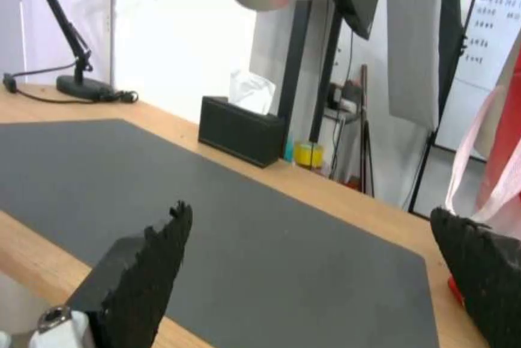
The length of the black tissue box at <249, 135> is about 9.4 inches.
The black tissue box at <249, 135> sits 30.4 inches from the camera.
